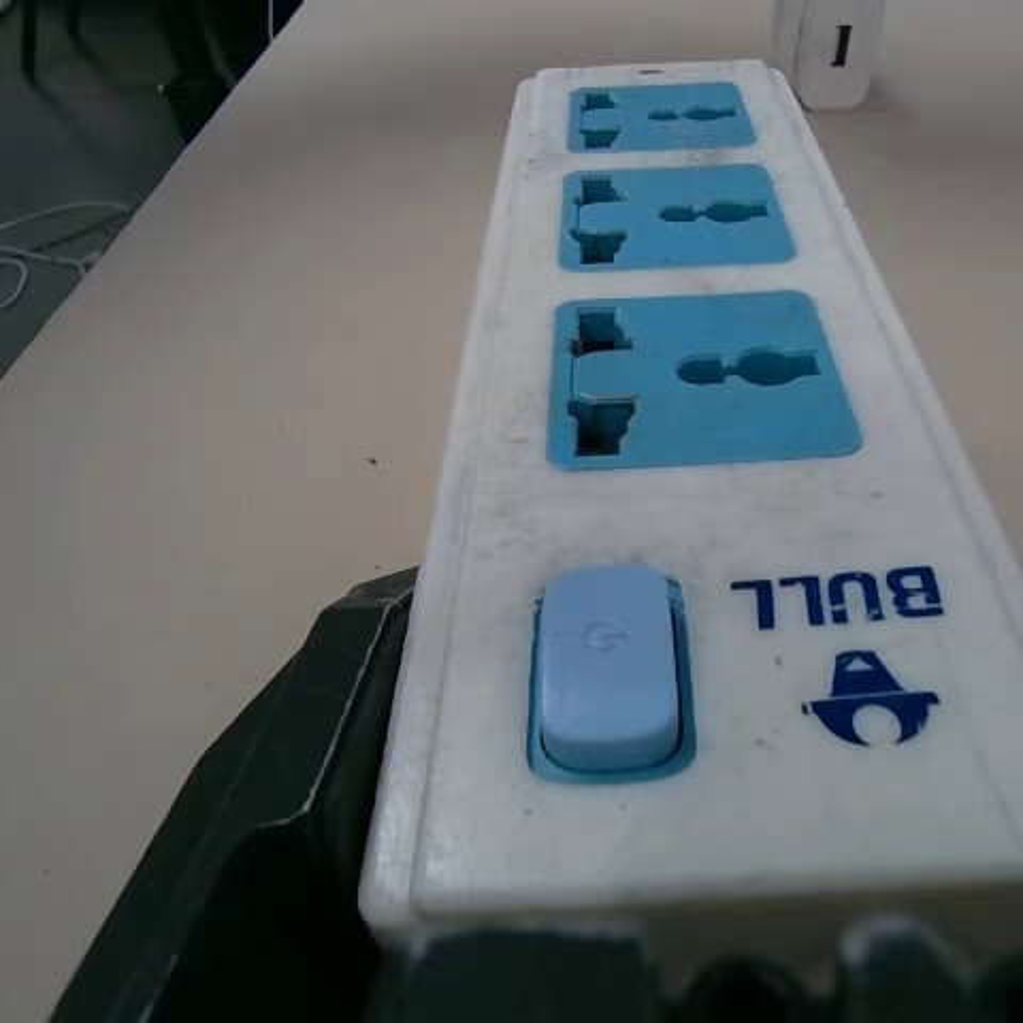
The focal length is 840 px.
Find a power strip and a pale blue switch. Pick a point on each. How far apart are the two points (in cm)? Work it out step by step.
Power strip: pixel (740, 697), depth ~ 6.5 cm
Pale blue switch: pixel (608, 691), depth ~ 6.2 cm
Gap in the image plane ~ 1.0 cm
Depth gap = 6.5 - 6.2 = 0.3 cm
Distance = sqrt(gap in the image plane**2 + depth gap**2) = sqrt(1.0**2 + 0.3**2) = 1.0 cm
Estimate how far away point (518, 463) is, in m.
0.083
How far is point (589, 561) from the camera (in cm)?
7.4
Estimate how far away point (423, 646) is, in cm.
6.8
